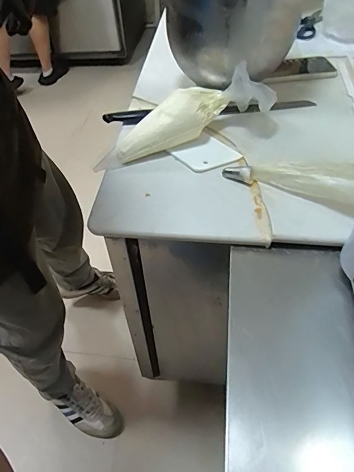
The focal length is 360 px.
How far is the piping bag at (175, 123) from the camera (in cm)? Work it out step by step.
Endpoints: (94, 168), (277, 96)
Actual span ≈ 29.9 cm
Apparent span = √((277 - 94)² + (168 - 96)²) = 197 px
Distance = focal length · actual span / apparent span = 360 · 29.9 / 197 = 54.6 cm
